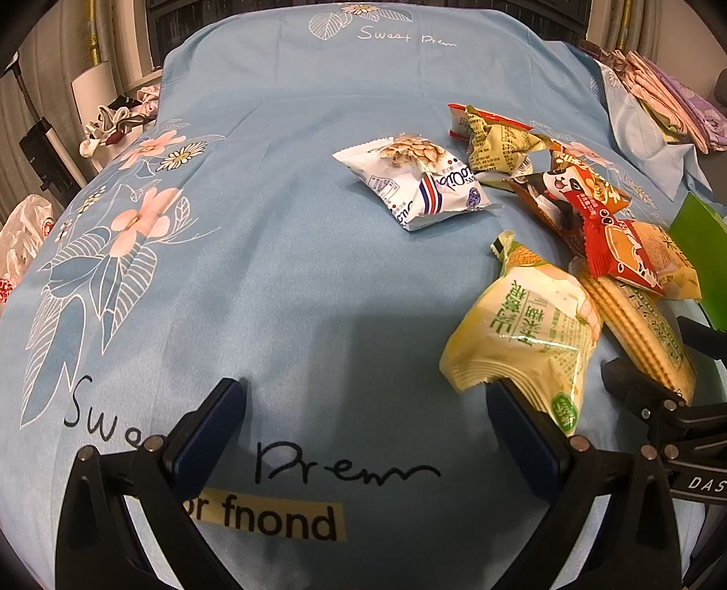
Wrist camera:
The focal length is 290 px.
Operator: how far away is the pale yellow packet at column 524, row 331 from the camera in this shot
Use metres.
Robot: The depth is 0.092 m.
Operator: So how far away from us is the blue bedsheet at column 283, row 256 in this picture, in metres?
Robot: That's 0.147 m.
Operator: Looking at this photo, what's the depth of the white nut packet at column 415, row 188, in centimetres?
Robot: About 15.3 cm.
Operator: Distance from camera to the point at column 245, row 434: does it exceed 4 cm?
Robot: Yes.
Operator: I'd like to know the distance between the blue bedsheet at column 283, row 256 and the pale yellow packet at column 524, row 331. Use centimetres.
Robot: That's roughly 11.8 cm.
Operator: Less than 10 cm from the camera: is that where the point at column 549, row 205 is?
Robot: No.
